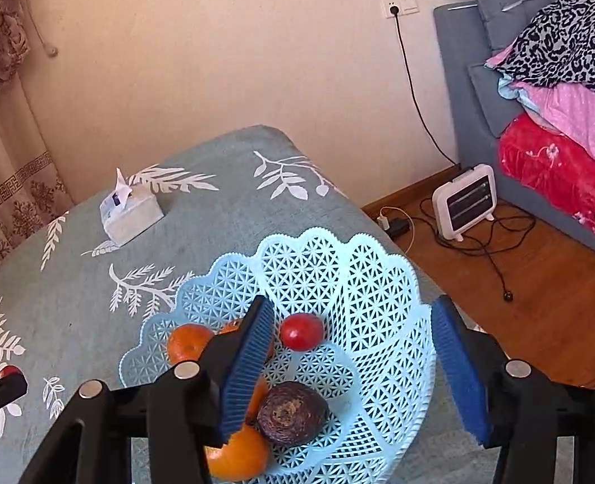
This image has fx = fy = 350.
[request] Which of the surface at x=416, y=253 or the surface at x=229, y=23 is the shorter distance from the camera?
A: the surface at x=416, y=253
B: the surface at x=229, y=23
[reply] B
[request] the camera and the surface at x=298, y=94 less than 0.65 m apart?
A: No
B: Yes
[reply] A
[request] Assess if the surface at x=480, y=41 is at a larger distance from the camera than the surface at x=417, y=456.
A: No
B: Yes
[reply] B
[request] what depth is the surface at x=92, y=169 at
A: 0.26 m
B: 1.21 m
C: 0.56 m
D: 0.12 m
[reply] B
